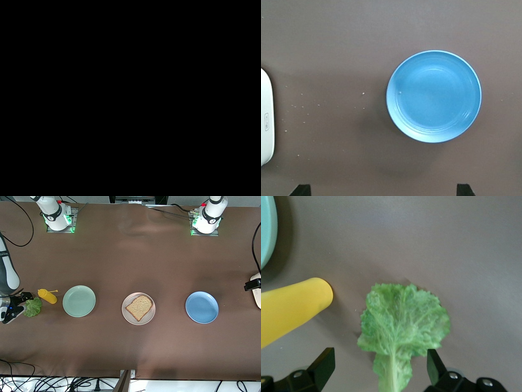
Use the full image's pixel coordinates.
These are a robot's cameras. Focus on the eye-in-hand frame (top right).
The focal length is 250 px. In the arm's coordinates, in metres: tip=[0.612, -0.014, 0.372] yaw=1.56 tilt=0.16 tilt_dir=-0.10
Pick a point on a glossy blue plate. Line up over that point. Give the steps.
Glossy blue plate: pixel (434, 95)
Going straight down, the gripper lands at: (397, 83)
Gap right in the picture ≈ 0.078 m
Gap up in the picture ≈ -0.029 m
Picture right, in the arm's axes = (cos(yaw), sin(yaw)) = (cos(1.56), sin(1.56)) = (0.011, 1.000)
Picture up, in the arm's axes = (-sin(yaw), cos(yaw)) = (-1.000, 0.011)
Move = gap right × picture right + gap up × picture up = 0.078 × (0.011, 1.000) + (-0.029) × (-1.000, 0.011) = (0.030, 0.078) m
Goal = tip + move = (0.612, -0.014) + (0.030, 0.078) = (0.642, 0.064) m
Length of the move = √(0.030² + 0.078²) = 0.084 m
Lined up already (within 0.02 m)? 0.084 ≥ 0.02, so no
